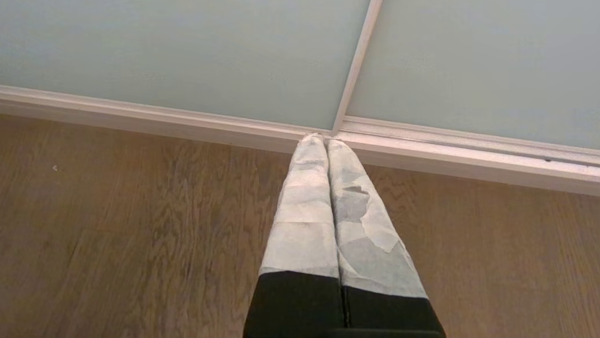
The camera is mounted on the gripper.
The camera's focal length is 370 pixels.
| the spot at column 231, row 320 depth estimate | 0.672 m |
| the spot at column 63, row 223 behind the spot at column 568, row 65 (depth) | 0.164 m |
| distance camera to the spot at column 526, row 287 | 0.765 m |
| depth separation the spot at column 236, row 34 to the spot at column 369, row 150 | 0.232 m |
